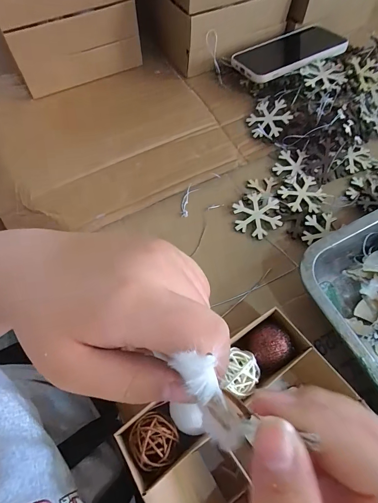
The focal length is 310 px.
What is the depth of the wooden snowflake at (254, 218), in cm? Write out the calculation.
Edges: (234, 222), (282, 222)
Actual span ≈ 5.5 cm
Span in pixels = 282 - 234 = 48 px
Distance from the camera = focal length × actual span / span in pixels = 310 × 5.5 / 48 = 35.5 cm
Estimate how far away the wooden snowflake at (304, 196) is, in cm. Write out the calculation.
Edges: (277, 194), (326, 194)
Actual span ≈ 5.7 cm
Span in pixels = 326 - 277 = 49 px
Distance from the camera = focal length × actual span / span in pixels = 310 × 5.7 / 49 = 36.1 cm
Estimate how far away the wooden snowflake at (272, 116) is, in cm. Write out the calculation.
Edges: (284, 99), (253, 137)
Actual span ≈ 6.4 cm
Span in pixels = √((284 - 253)² + (137 - 99)²) = 49 px
Distance from the camera = focal length × actual span / span in pixels = 310 × 6.4 / 49 = 40.5 cm
